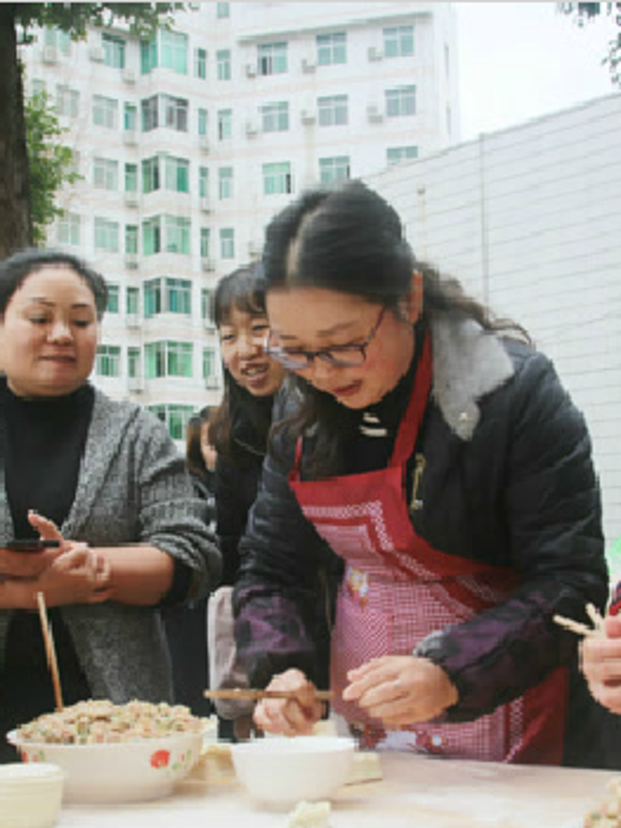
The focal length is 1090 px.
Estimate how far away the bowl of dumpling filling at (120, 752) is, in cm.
169.5
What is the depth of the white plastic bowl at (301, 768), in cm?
158.3
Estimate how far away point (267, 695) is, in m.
1.942
